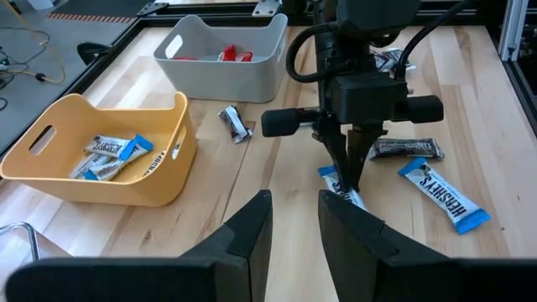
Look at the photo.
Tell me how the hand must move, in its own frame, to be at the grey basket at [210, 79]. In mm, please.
104 mm to the left, 20 mm up and 331 mm forward to reach the grey basket at [210, 79].

